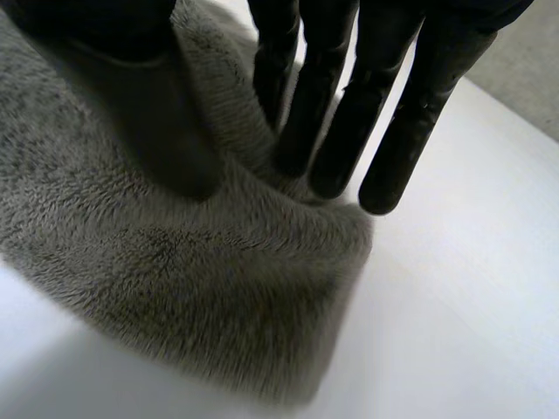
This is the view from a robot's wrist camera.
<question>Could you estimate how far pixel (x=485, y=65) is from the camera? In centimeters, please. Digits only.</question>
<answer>59.9</answer>
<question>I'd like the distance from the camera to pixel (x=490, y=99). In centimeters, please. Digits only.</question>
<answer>59.5</answer>
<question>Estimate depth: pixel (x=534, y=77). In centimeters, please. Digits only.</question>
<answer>56.6</answer>
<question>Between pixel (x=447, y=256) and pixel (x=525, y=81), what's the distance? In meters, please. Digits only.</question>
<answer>0.503</answer>
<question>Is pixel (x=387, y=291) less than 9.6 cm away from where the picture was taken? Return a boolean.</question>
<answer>false</answer>
